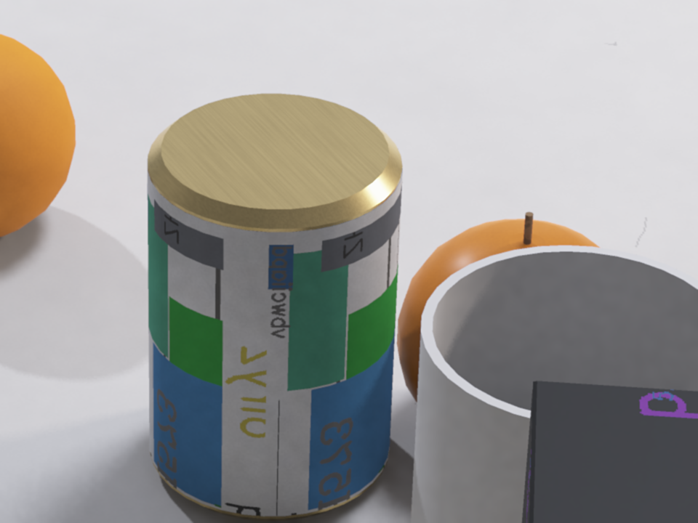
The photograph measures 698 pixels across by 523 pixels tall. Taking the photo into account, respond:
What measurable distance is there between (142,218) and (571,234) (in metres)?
0.189

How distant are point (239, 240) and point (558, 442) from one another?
0.864ft

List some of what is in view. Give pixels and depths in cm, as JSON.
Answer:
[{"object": "can", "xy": [272, 303], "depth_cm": 82.2}]

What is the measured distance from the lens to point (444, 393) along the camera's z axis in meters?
0.751

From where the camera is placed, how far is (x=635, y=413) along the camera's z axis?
1.871 ft

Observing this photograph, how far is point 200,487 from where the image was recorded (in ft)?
2.836

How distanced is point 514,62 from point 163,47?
13.5cm

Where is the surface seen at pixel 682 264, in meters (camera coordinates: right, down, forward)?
(0.115, 0.001, 0.997)

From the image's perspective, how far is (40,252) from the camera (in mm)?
991

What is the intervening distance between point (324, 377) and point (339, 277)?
34 mm

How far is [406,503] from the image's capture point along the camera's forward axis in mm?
878

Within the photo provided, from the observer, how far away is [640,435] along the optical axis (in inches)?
22.22

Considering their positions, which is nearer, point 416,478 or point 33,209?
point 416,478

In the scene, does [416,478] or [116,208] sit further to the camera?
[116,208]

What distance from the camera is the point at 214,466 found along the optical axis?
2.814ft

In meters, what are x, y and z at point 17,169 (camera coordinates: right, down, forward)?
(-0.110, -0.030, 0.959)

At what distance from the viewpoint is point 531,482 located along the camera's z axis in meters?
0.551

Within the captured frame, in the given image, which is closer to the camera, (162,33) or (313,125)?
(313,125)
